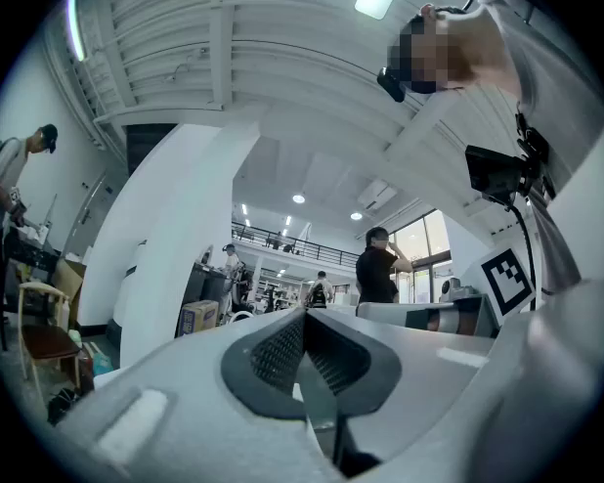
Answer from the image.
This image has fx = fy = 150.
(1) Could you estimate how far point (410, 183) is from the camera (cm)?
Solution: Point (410, 183) sits about 149.0 cm away.
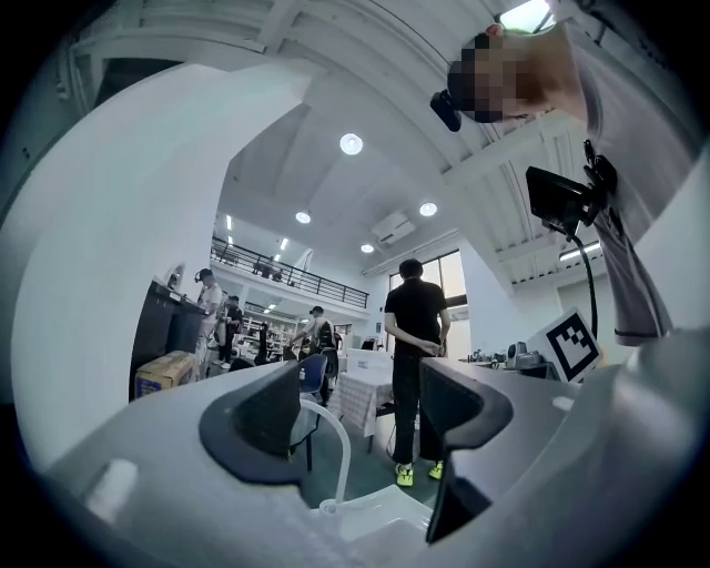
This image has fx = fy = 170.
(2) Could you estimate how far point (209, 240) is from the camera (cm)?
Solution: Point (209, 240) sits about 258.4 cm away.
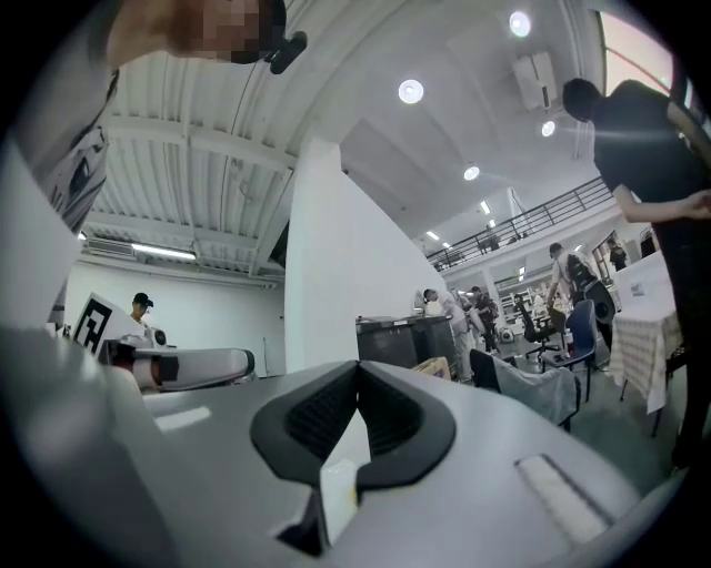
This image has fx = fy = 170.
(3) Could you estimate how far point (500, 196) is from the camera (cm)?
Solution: Point (500, 196) sits about 473.5 cm away.
